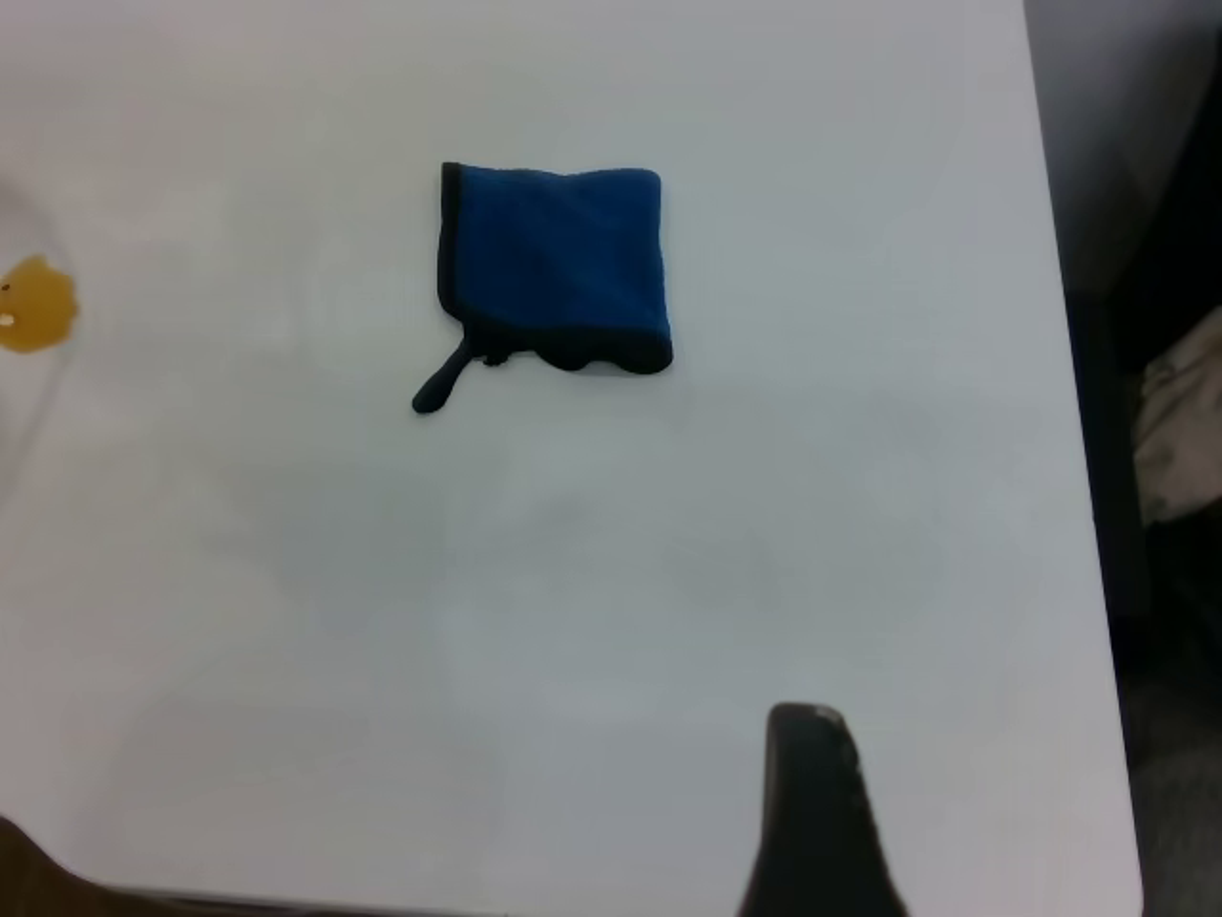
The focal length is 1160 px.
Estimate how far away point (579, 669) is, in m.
0.49
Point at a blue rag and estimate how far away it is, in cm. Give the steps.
Location: (548, 258)
Opposite edges: (440, 288), (663, 297)
Apparent size = √((663 − 440)² + (297 − 288)²) = 223 px
Actual size ≈ 11.0 cm
Distance = focal length × actual size / apparent size = 1160 × 11.0 / 223 = 57.2 cm
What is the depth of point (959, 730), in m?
0.49
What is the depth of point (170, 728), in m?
0.48
